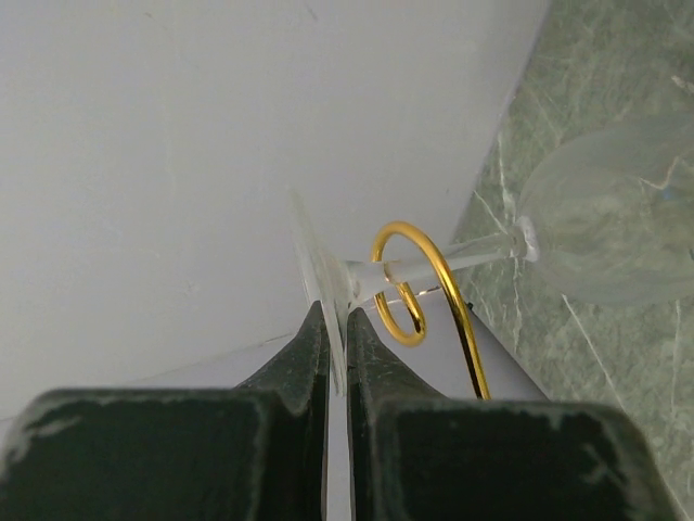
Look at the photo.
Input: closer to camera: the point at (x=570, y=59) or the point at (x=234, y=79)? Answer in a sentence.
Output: Between the point at (x=234, y=79) and the point at (x=570, y=59), the nearer to the camera turns out to be the point at (x=234, y=79).
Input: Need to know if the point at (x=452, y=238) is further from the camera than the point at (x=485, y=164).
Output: Yes
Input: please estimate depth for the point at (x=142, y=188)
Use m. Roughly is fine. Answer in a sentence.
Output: The point at (x=142, y=188) sits 0.29m from the camera.
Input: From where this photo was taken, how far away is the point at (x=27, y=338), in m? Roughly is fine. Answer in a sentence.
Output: The z-distance from the camera to the point at (x=27, y=338) is 0.32m.
